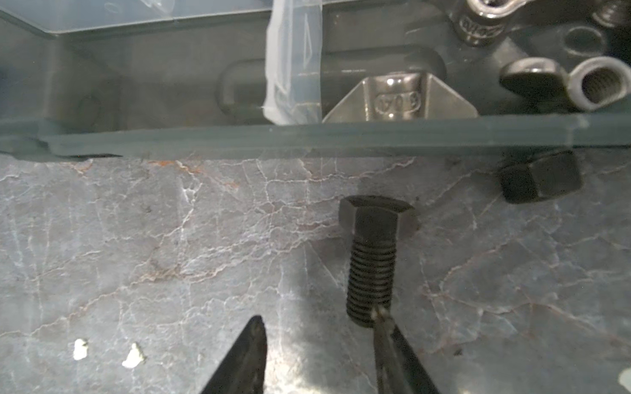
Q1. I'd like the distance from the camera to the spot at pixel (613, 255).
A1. Approx. 97mm.

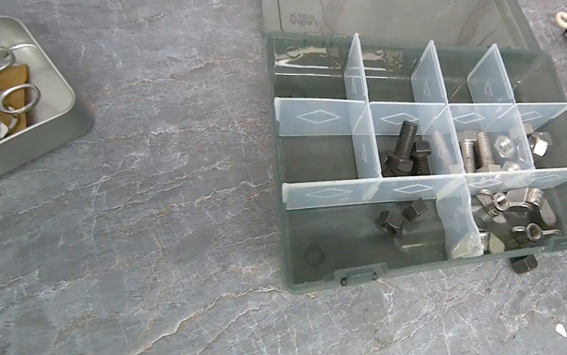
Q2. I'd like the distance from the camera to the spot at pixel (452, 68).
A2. Approx. 336mm.

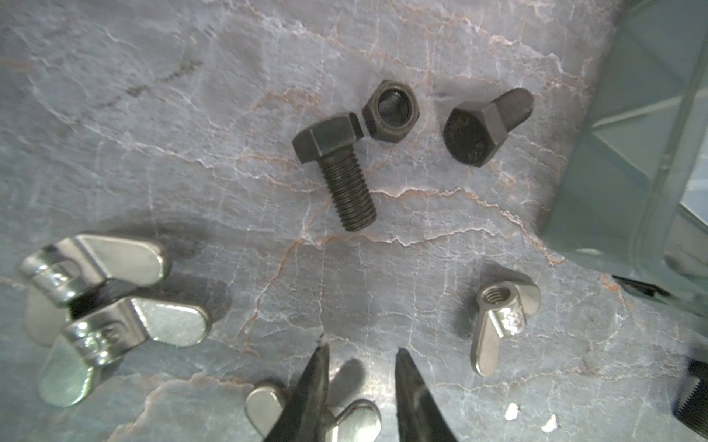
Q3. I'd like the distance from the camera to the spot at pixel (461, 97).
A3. Approx. 121mm.

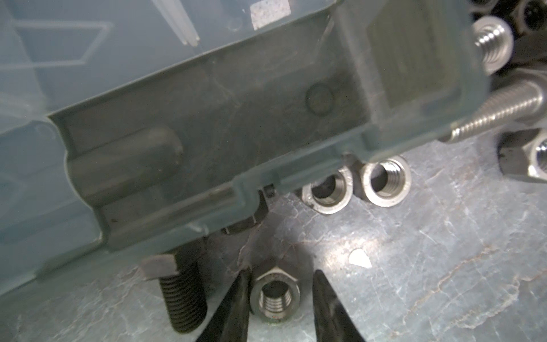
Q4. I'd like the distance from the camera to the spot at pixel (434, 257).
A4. Approx. 104mm.

